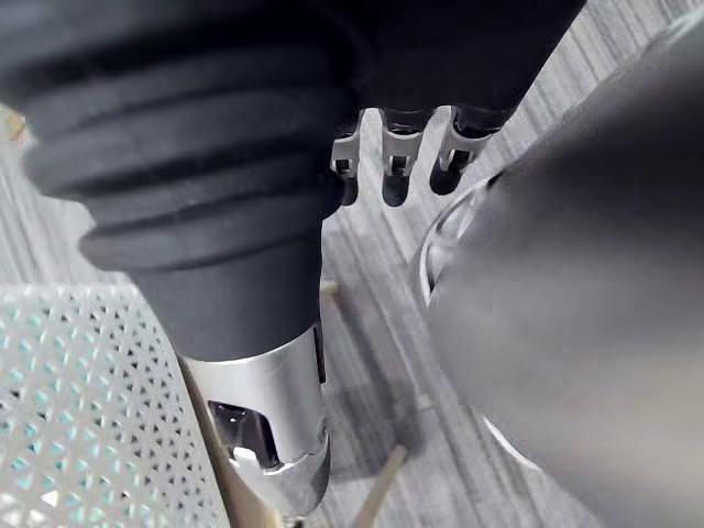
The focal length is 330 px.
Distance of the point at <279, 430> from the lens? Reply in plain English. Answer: The point at <279, 430> is at a depth of 2.6 in.
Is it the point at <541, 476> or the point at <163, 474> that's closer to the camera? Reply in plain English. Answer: Looking at the point at <541, 476> and the point at <163, 474>, what sits nearer the lens is the point at <163, 474>.
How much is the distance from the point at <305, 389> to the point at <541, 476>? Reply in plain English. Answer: As the crow flies, the point at <305, 389> to the point at <541, 476> is 26.3 in.
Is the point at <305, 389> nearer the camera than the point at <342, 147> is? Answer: Yes.
